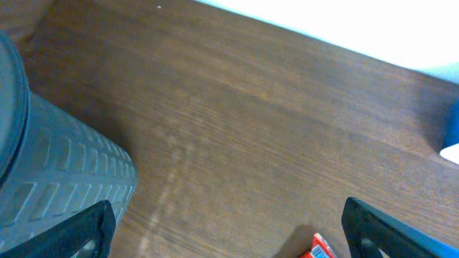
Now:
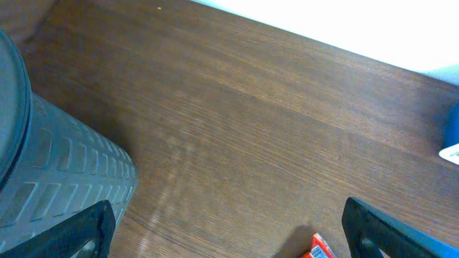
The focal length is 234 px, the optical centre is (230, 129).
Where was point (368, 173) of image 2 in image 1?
[369, 172]
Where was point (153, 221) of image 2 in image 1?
[153, 220]
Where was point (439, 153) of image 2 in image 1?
[440, 153]
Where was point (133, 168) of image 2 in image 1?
[132, 167]
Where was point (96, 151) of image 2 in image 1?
[95, 151]
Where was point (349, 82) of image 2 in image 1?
[350, 81]
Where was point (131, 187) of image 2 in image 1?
[131, 186]
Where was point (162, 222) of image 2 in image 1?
[162, 221]
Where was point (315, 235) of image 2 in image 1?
[316, 235]
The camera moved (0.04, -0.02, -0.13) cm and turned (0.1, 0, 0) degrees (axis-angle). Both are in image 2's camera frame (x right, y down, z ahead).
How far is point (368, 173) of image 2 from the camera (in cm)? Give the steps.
Same point in image 1: (369, 172)
Lens distortion: small
Corrected for the turn = (369, 172) rotated by (-0.1, 0, 0) degrees = (369, 172)
Disparity in x = 369 - 368 = 1 px, too small to triangulate
Depth: about 37.0 cm
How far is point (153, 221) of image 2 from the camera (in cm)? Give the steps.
Same point in image 1: (153, 220)
Lens distortion: small
Corrected for the turn = (153, 220) rotated by (-0.1, 0, 0) degrees = (153, 220)
Disparity in y = 220 - 221 = -1 px, too small to triangulate
Depth: about 36.3 cm
